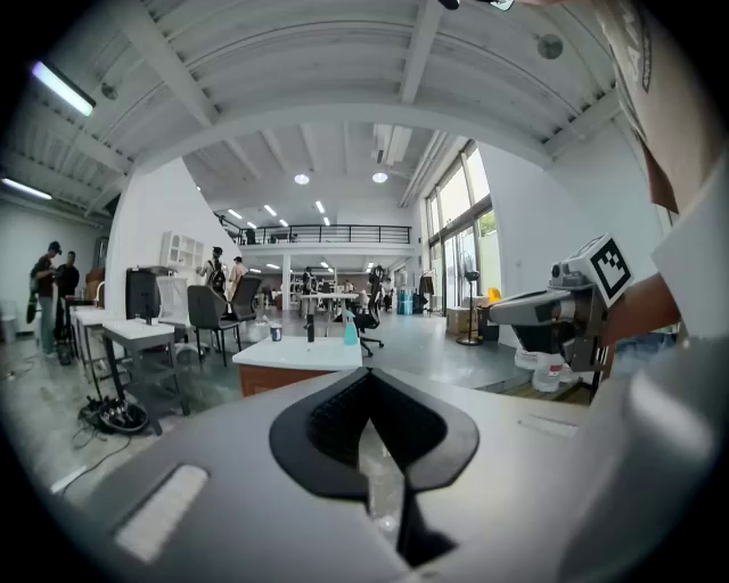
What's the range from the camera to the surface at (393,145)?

About 4.09 metres.

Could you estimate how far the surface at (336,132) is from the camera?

About 4.29 metres.

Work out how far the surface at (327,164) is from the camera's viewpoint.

About 5.70 metres.

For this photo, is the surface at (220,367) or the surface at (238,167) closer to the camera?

The surface at (220,367).

